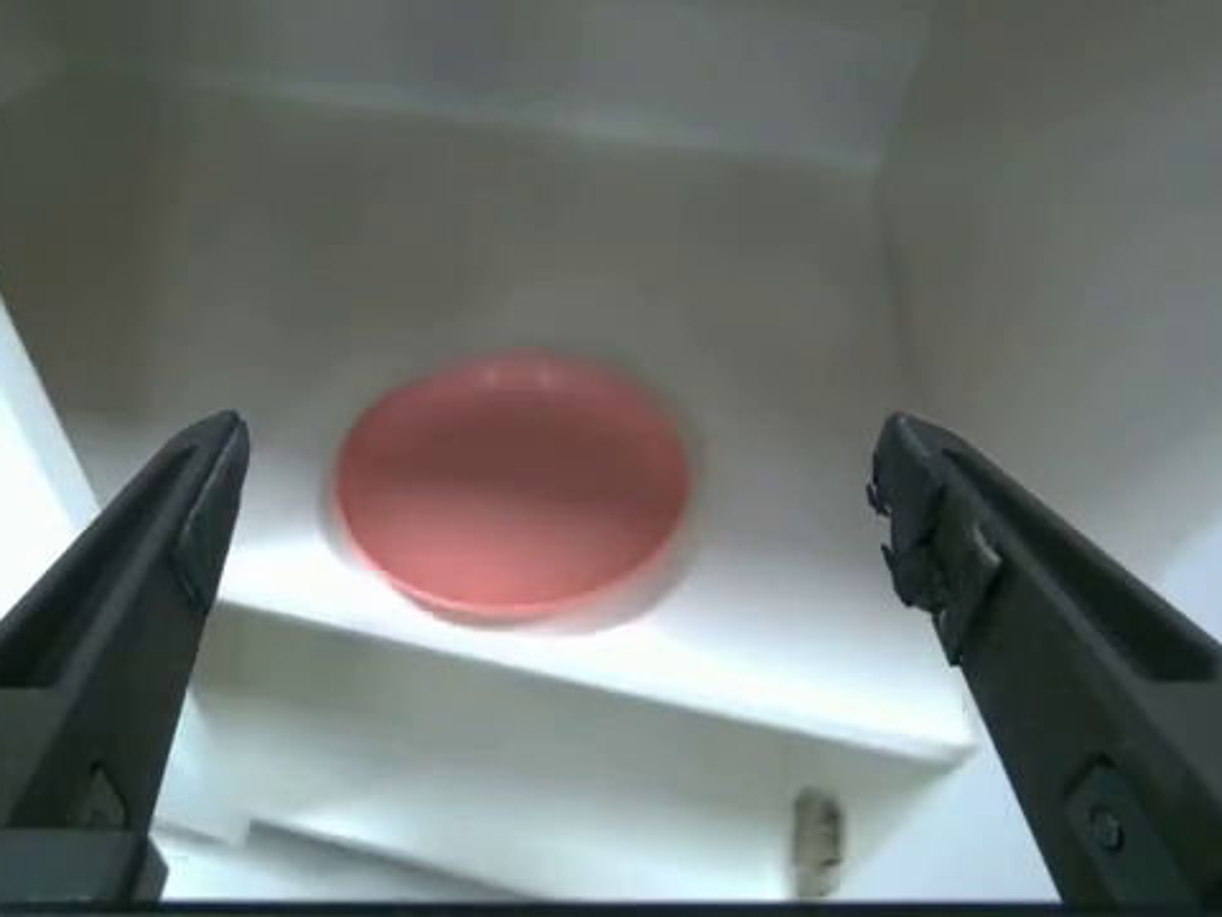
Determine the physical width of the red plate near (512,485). About 16.9 cm
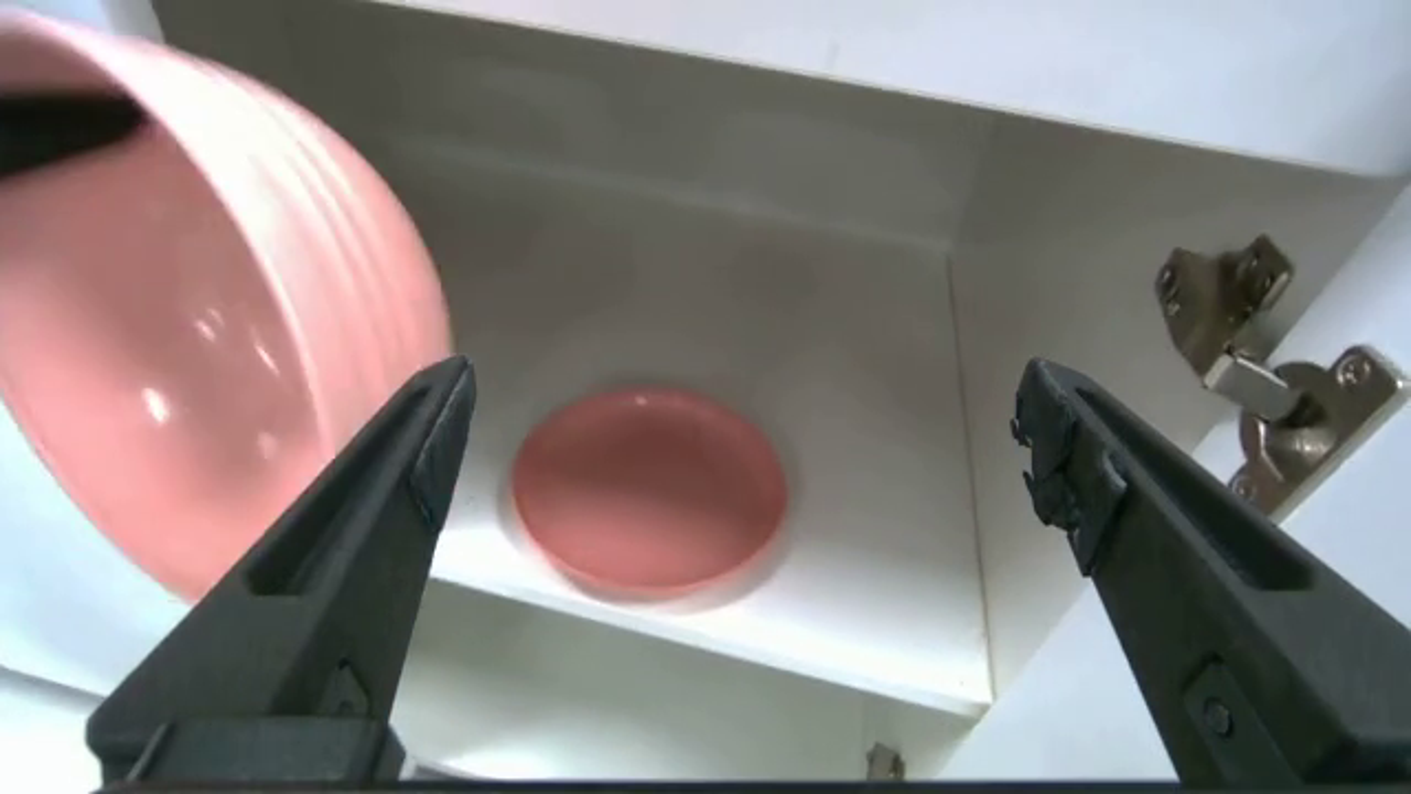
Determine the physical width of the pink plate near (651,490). About 16.2 cm
